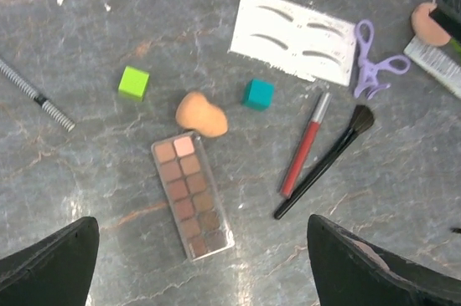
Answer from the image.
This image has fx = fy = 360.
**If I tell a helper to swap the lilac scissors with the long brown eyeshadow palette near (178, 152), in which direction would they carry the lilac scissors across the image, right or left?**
Left

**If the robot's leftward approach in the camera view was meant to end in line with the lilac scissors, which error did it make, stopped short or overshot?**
Overshot

